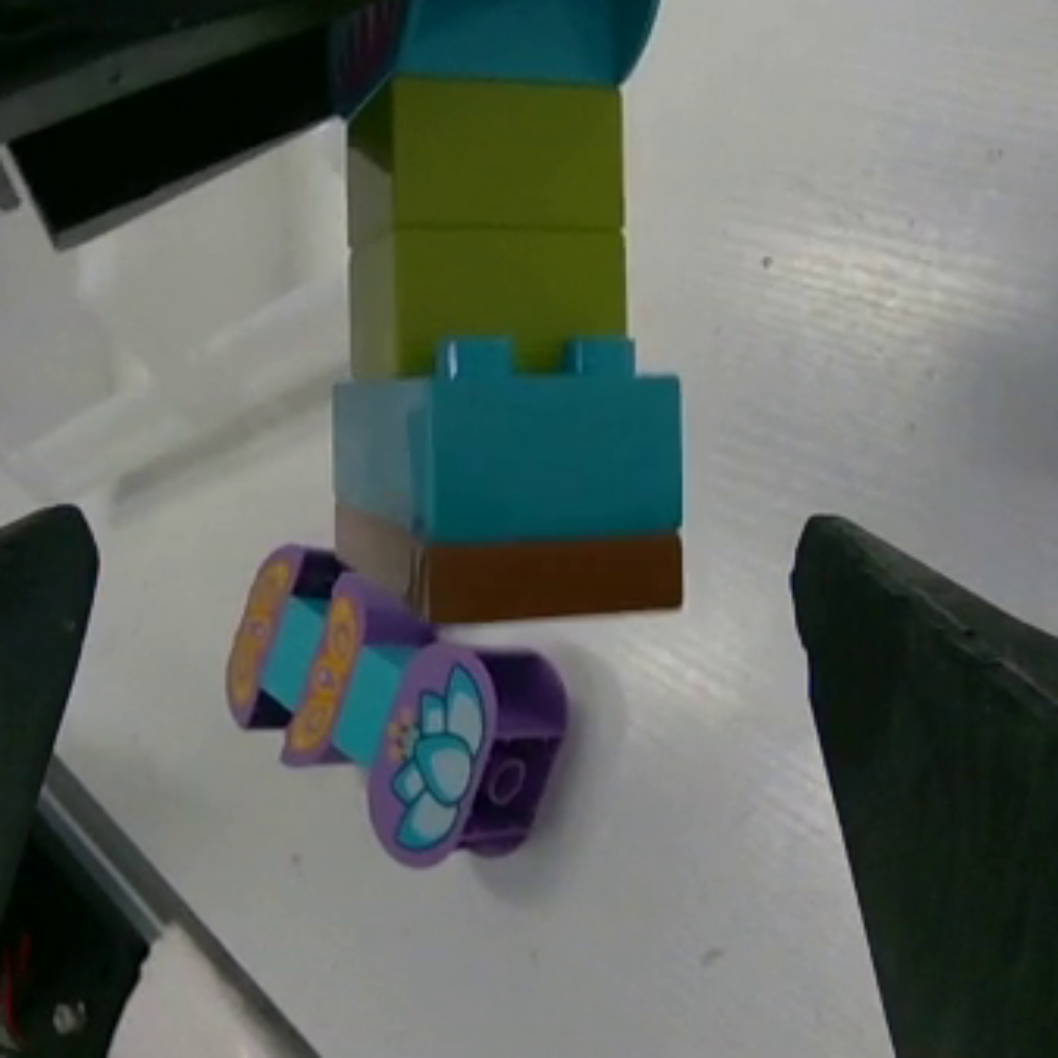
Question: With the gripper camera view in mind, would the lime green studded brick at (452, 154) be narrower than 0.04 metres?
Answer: Yes.

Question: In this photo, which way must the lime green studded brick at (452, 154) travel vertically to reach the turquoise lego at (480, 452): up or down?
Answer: down

